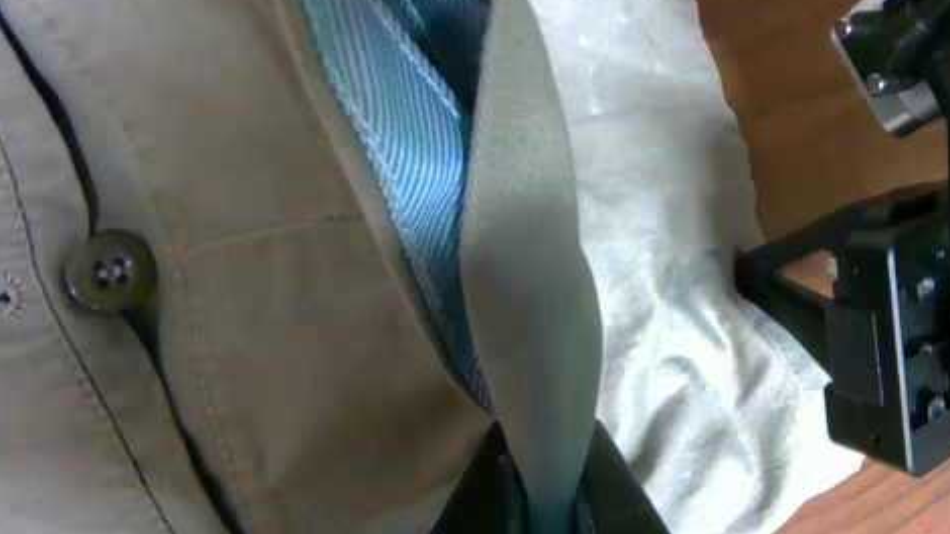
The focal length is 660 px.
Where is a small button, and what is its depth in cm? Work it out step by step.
Pixel: (110, 270)
Opposite edges: (97, 233), (122, 310)
Size in pixels = sqrt((122 - 97)**2 + (310 - 233)**2) = 81 px
True size ~ 2.6 cm
Depth = focal length * true size / size in pixels = 660 * 2.6 / 81 = 21.2 cm
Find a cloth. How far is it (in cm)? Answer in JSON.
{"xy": [712, 419], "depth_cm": 25.9}
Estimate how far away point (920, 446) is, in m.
0.17
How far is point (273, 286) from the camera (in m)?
0.22
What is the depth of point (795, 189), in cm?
29.5
